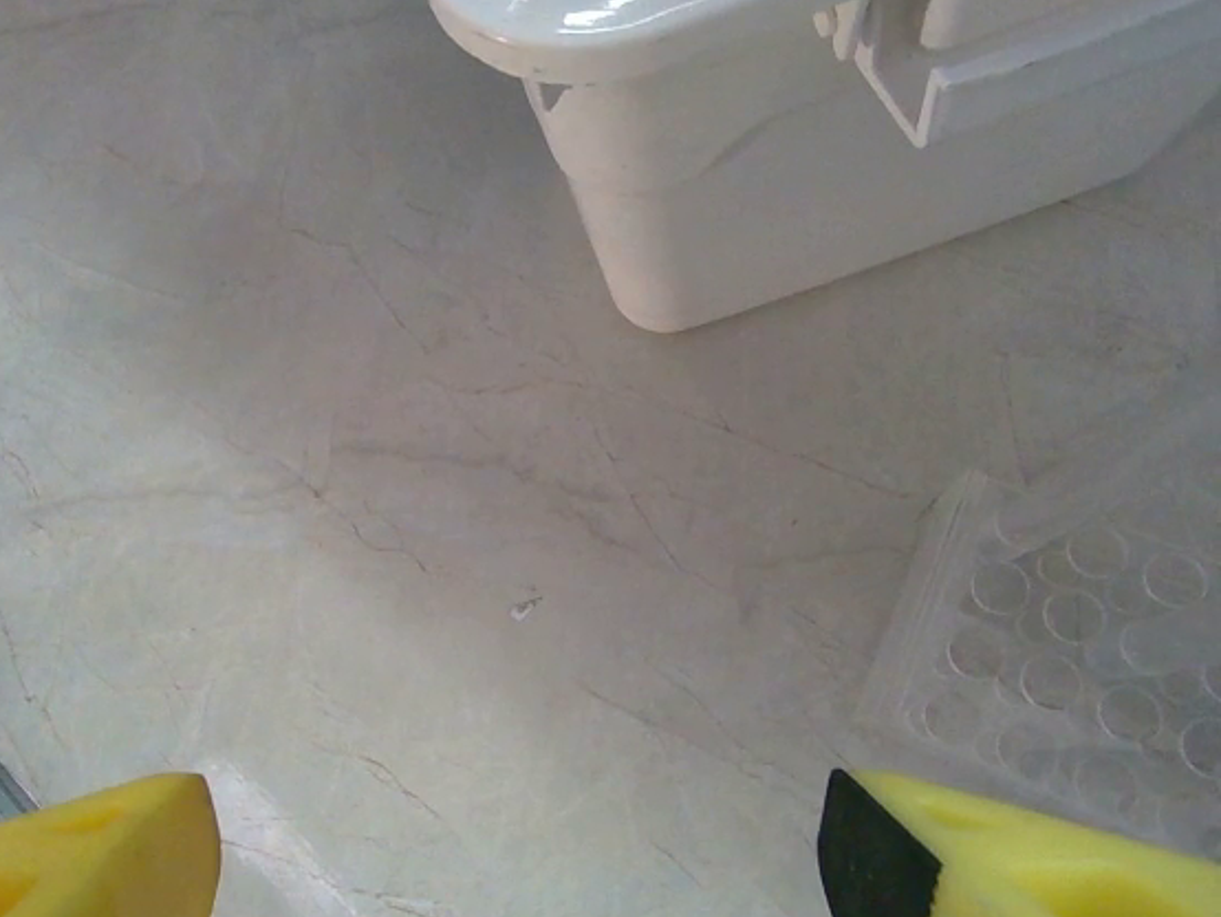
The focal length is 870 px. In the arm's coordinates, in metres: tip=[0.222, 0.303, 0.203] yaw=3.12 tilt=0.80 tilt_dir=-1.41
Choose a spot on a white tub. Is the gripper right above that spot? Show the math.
White tub: pixel (743, 166)
Going straight down, the gripper lands at: (627, 793)
Gap right in the picture ≈ 0.041 m
Gap up in the picture ≈ 0.142 m
Picture right, in the arm's axes = (cos(yaw), sin(yaw)) = (cos(3.12), sin(3.12)) = (-1.000, 0.022)
Picture up, in the arm's axes = (-sin(yaw), cos(yaw)) = (-0.022, -1.000)
Move = gap right × picture right + gap up × picture up = 0.041 × (-1.000, 0.022) + 0.142 × (-0.022, -1.000) = (-0.044, -0.141) m
Target = tip + move = (0.222, 0.303) + (-0.044, -0.141) = (0.178, 0.162) m
Length of the move = √((-0.044)² + (-0.141)²) = 0.148 m
Lined up (within 0.02 m)? 0.148 ≥ 0.02, so no
